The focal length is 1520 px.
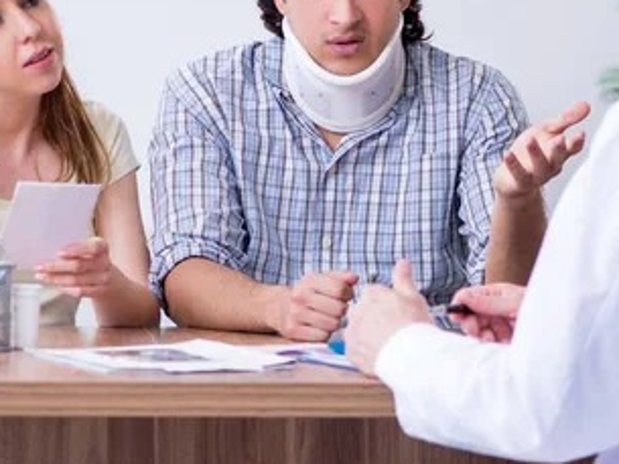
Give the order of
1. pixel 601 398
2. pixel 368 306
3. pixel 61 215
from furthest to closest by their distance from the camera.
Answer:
pixel 61 215
pixel 368 306
pixel 601 398

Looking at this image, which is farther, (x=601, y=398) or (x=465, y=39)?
(x=465, y=39)

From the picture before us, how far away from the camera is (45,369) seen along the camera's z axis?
1804mm

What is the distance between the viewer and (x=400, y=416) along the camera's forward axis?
1.52 meters

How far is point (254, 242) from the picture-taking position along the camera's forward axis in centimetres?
273

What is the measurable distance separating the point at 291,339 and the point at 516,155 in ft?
1.40

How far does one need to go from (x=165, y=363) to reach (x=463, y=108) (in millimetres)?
1105

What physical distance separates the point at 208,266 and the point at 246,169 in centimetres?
27

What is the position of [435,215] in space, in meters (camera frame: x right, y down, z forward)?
(0.23, -0.03, 2.72)

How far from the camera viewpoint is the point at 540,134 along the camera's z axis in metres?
2.02

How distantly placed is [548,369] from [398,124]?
1.50m

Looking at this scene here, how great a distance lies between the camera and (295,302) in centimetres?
221

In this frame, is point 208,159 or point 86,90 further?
point 86,90

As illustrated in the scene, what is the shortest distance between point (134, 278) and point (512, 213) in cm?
71

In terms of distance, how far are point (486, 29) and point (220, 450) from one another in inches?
103

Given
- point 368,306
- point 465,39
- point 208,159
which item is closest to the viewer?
point 368,306

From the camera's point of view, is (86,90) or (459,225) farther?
(86,90)

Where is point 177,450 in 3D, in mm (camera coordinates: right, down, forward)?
(-182, 302, 2115)

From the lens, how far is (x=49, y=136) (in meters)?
2.76

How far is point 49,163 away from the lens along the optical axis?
8.96 ft

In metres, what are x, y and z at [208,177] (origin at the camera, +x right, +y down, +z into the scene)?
(-0.18, -0.10, 2.67)

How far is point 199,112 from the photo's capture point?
2.76m

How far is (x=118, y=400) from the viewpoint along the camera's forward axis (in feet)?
5.59
